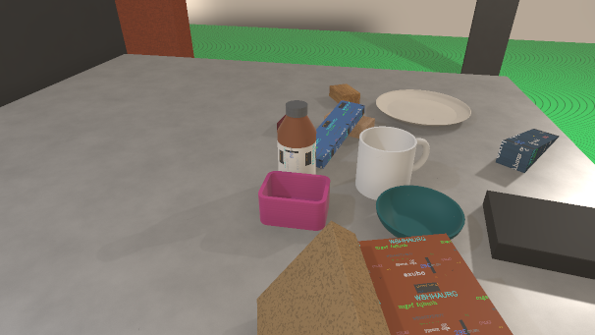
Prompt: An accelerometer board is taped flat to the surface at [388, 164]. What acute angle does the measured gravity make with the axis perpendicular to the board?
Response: around 90°

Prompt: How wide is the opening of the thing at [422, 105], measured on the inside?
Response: around 19.8 centimetres

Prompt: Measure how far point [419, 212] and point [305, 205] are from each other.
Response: around 16.1 centimetres

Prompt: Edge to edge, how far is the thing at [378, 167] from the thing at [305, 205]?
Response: around 5.5 centimetres

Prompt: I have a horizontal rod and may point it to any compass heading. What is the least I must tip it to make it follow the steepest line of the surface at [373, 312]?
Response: around 37°

